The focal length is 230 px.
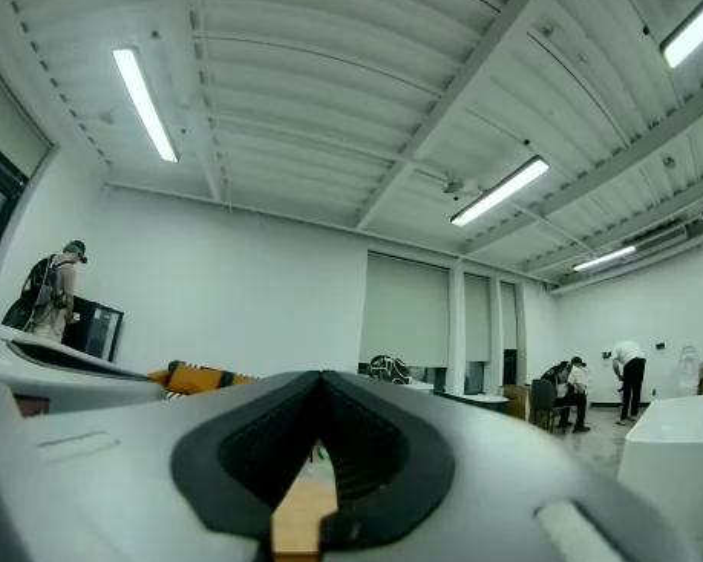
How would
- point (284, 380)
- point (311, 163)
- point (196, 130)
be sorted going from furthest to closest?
point (311, 163), point (196, 130), point (284, 380)

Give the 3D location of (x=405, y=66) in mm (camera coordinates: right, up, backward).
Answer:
(400, 1392, -1164)

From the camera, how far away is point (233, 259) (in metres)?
2.591

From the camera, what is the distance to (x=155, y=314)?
7.019 feet

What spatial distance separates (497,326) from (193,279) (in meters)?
4.602

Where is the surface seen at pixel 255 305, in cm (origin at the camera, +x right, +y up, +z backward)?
(-112.1, -30.2, -256.6)

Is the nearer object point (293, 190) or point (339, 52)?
point (339, 52)

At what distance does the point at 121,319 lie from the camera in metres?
1.924

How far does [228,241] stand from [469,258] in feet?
11.842

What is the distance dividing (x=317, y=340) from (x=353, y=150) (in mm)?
2115

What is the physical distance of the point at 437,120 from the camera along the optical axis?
1.407m

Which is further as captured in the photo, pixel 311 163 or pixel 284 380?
pixel 311 163

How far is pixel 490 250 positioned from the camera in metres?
3.610

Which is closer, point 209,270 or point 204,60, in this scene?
point 204,60

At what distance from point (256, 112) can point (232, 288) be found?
1913 millimetres

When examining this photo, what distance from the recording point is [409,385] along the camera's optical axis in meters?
2.489

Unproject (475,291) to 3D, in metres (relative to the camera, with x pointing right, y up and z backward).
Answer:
(2.134, -0.207, -3.829)

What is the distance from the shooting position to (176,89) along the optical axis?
107.1 centimetres

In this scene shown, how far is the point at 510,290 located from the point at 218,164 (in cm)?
519.4

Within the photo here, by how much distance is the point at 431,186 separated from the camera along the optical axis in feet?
7.653

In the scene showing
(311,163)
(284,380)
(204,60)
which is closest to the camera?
(284,380)

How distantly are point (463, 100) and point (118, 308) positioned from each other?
12.855 ft

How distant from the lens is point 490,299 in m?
3.890
